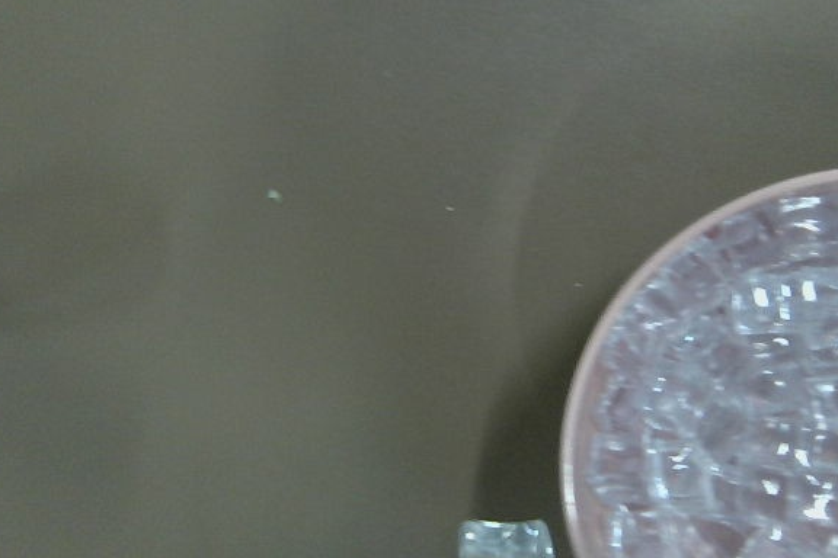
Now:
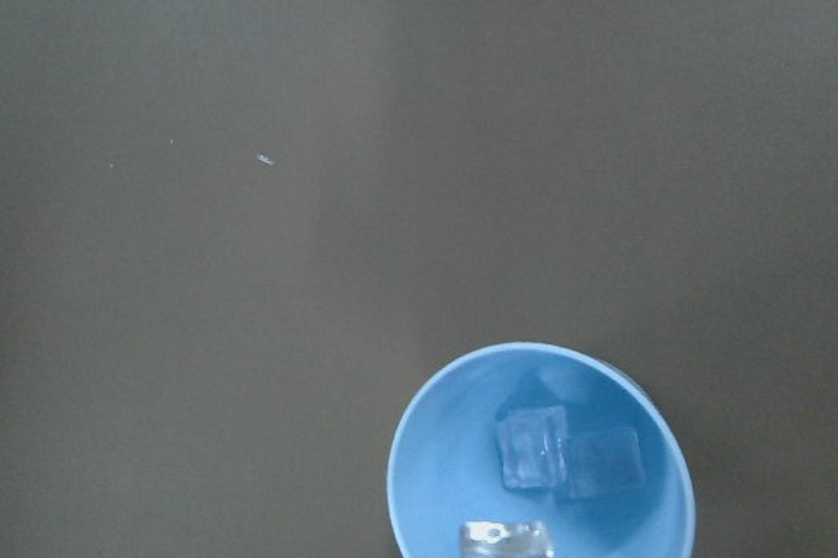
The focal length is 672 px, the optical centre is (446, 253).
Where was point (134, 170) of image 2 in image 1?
out of view
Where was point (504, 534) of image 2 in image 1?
moved
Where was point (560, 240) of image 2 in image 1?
out of view
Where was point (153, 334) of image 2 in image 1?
out of view
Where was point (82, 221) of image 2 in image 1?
out of view
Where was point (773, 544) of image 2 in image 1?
[19, 356]
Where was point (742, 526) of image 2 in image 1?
[2, 345]
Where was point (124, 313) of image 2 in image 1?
out of view
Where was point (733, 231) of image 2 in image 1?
[5, 150]
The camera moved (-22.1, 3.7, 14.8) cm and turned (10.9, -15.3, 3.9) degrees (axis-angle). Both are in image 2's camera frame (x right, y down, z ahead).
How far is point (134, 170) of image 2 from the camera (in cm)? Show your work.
Same point in image 1: out of view, so can't triangulate
Depth ~ 32.3 cm
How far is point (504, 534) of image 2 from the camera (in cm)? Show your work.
Same point in image 1: it moved, so can't triangulate
Depth ~ 14.7 cm
